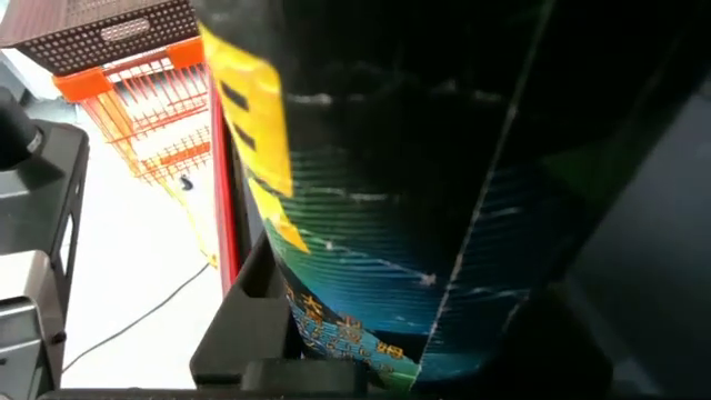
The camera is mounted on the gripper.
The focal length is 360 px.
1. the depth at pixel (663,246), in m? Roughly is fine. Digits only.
0.18
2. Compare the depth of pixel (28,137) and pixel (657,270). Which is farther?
pixel (28,137)
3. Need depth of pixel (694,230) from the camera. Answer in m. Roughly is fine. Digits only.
0.18
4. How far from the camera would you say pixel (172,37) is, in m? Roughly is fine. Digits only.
0.63
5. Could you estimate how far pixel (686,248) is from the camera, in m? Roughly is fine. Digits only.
0.18
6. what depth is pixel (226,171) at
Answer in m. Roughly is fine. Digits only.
0.23
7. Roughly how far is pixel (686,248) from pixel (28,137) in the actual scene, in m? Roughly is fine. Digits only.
0.57
